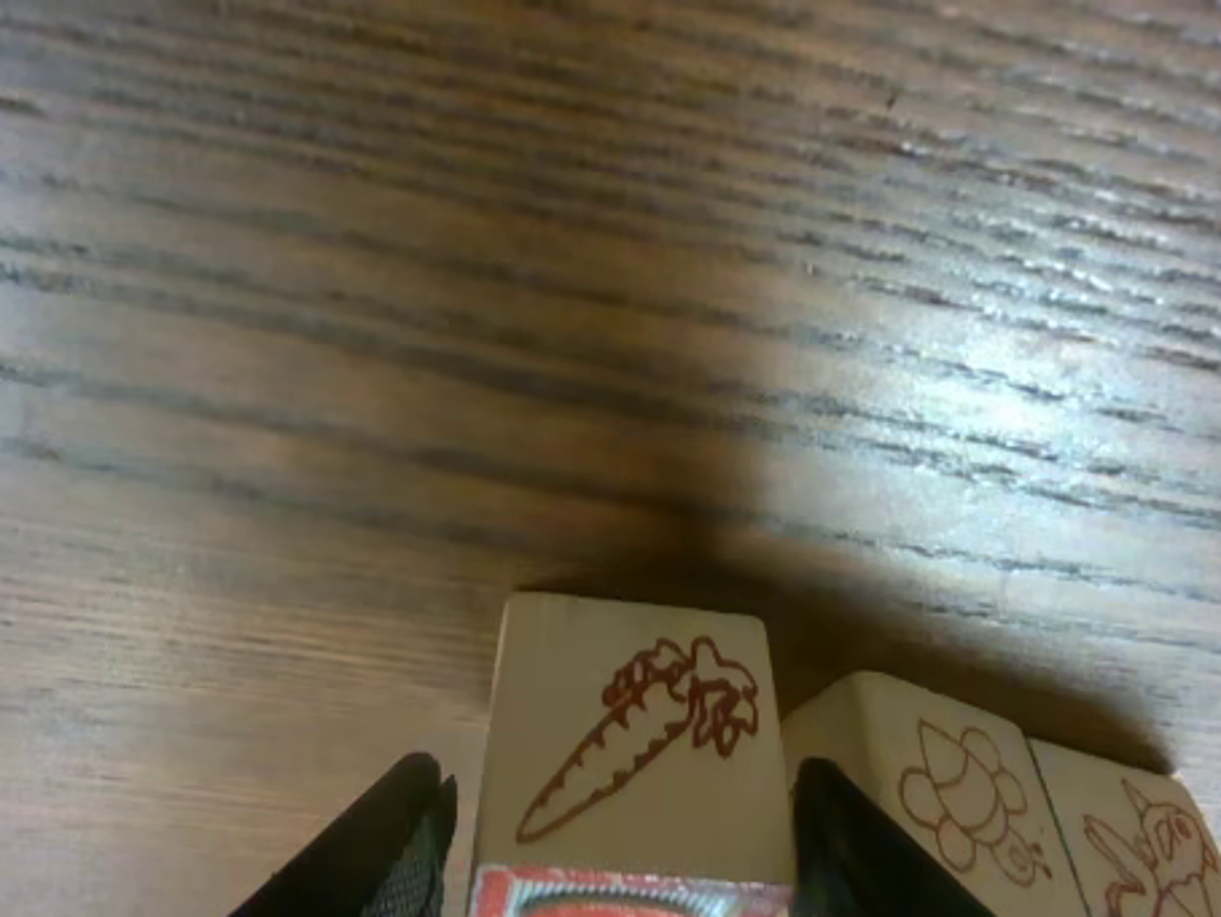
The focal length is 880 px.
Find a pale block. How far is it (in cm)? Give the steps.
Position in the image: (636, 845)
Edge pixels: (486, 777), (786, 803)
Span in pixels = √((786 - 486)² + (803 - 777)²) = 301 px
Physical span ≈ 2.9 cm
Distance = focal length · physical span / span in pixels = 880 · 2.9 / 301 = 8.5 cm
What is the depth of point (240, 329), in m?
0.07
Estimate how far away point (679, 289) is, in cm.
7.0
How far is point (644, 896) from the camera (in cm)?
8.1
